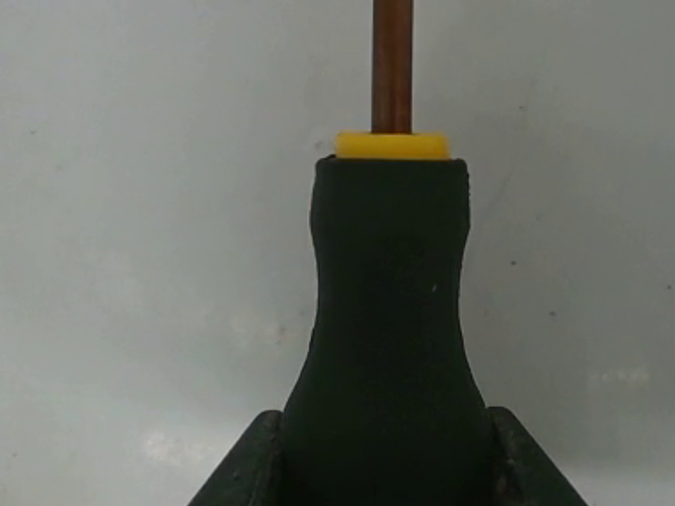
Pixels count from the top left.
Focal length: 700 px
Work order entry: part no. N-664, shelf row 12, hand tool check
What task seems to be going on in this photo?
Gripping or handling a screwdriver-like tool
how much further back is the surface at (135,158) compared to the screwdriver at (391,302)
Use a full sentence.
The surface at (135,158) is farther from the camera than the screwdriver at (391,302) by 1.5 inches.
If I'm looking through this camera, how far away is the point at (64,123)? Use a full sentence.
The distance from the camera to the point at (64,123) is 4.5 inches.
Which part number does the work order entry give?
N-664
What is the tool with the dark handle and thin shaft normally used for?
Turning screws
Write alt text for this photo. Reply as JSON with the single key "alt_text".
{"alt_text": "A dark-handled tool with a yellow collar and a brownish metal shaft, seen against a pale grey surface."}
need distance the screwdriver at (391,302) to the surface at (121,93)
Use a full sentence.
The estimated distance from the surface at (121,93) to the screwdriver at (391,302) is 2.4 inches.
